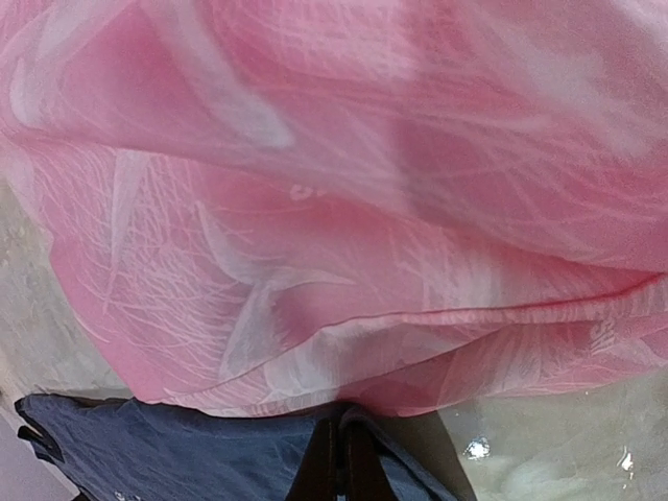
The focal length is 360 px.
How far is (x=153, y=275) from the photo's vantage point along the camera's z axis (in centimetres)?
8.8

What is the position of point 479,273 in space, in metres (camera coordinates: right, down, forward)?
(0.027, 0.005, 0.062)

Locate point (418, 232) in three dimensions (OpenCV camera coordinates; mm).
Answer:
(15, -3, 64)

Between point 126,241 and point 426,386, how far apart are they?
0.093 metres

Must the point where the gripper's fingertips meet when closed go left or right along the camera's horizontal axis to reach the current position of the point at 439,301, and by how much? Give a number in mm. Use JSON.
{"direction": "right", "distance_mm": 19}

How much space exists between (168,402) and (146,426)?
104mm

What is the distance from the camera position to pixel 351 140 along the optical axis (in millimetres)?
41

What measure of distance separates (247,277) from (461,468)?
118mm

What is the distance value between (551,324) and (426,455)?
0.265 ft

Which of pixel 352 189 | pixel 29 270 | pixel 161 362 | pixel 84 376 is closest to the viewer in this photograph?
pixel 352 189

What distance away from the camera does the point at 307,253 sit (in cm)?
7.2

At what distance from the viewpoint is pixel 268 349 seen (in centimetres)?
8.7

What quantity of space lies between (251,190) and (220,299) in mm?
27

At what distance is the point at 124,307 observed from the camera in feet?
0.310

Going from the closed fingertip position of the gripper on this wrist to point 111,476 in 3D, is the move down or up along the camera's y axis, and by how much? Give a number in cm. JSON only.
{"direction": "down", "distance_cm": 17.9}

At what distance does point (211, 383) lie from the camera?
0.096 meters

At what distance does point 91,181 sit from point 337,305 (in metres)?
0.082

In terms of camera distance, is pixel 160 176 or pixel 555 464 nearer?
pixel 160 176

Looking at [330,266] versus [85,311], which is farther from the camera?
[85,311]

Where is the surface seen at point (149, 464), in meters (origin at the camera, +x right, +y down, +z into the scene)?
(-0.137, 0.159, 0.204)

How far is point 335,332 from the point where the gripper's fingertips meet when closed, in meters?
0.033

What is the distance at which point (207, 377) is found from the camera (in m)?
0.094

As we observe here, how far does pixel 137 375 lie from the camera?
4.13 inches

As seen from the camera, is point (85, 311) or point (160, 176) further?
point (85, 311)

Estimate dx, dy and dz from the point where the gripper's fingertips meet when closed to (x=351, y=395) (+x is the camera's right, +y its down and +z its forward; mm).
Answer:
(3, -12, 1)

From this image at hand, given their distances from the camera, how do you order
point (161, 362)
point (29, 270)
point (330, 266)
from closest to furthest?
point (330, 266), point (161, 362), point (29, 270)

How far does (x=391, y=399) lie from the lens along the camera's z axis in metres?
0.095
